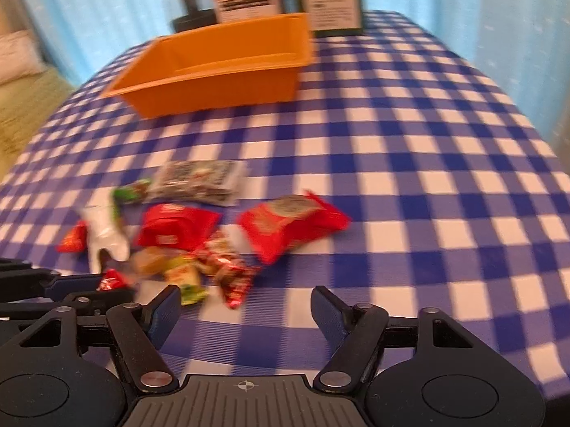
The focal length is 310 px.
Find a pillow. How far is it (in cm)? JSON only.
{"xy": [18, 62], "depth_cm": 99.8}
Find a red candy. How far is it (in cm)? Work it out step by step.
Location: (283, 224)
Edges: (282, 197), (304, 243)
Span in pixels = sqrt((304 - 282)^2 + (243 - 197)^2) = 51 px
Actual span: about 3.5 cm
Distance from the camera = focal length * actual span / span in pixels = 310 * 3.5 / 51 = 21.3 cm
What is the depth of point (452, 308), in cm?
15.8
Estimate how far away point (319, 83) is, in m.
0.372
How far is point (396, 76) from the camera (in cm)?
35.3
